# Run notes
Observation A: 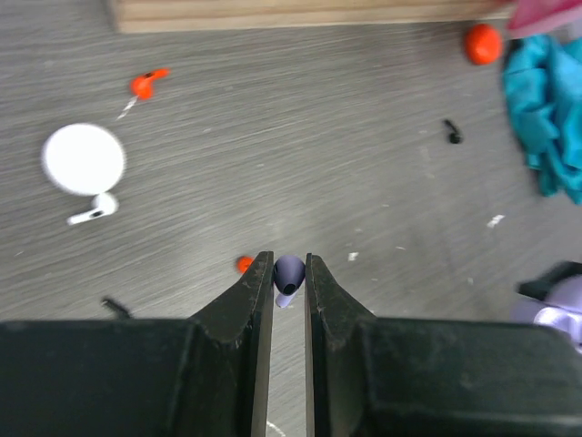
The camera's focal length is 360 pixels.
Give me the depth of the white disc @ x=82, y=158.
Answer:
23.8cm
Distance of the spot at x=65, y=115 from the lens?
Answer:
24.9cm
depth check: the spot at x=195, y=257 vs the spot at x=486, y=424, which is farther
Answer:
the spot at x=195, y=257
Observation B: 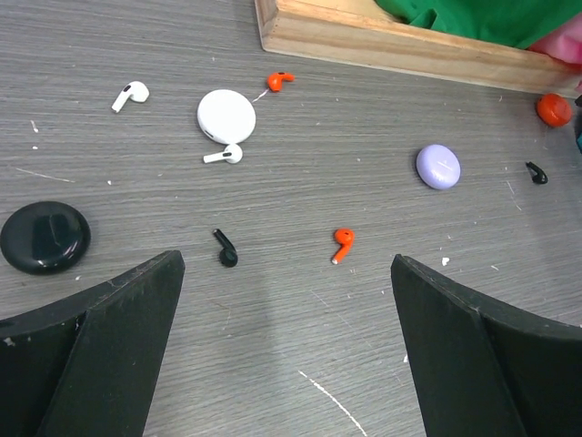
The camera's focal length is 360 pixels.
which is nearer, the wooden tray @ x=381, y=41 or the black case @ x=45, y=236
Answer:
the black case
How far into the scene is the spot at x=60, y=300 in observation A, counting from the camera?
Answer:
24.6cm
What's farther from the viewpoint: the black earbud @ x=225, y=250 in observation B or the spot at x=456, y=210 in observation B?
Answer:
the spot at x=456, y=210 in observation B
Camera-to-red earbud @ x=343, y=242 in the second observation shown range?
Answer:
30.8cm
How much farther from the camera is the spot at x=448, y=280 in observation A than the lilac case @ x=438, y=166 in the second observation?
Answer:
6.3cm
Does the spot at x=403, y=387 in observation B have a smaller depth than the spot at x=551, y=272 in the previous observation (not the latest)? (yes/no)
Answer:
no
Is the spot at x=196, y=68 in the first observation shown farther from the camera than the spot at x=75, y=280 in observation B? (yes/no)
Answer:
yes
